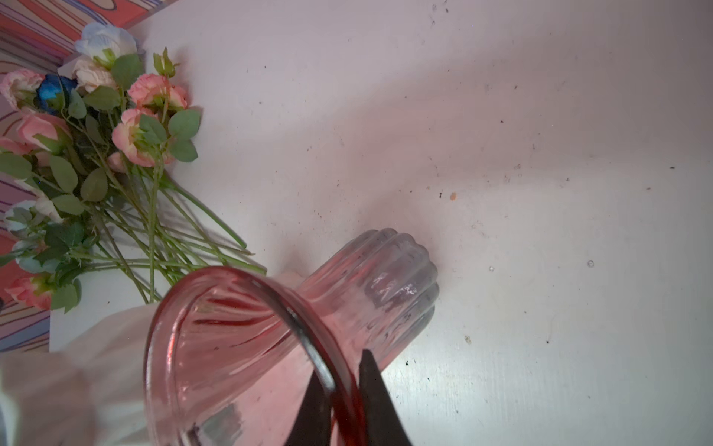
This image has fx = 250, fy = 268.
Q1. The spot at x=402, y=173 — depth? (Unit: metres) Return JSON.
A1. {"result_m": 0.282}

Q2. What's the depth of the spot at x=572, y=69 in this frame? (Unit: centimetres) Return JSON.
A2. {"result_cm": 23.3}

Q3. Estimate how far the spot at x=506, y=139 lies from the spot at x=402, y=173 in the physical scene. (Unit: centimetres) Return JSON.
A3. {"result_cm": 10.5}

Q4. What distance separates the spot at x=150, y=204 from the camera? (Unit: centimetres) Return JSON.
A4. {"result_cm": 37.6}

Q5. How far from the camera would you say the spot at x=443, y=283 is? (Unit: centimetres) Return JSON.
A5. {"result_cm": 26.0}

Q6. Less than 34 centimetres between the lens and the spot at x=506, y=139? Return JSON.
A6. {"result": true}

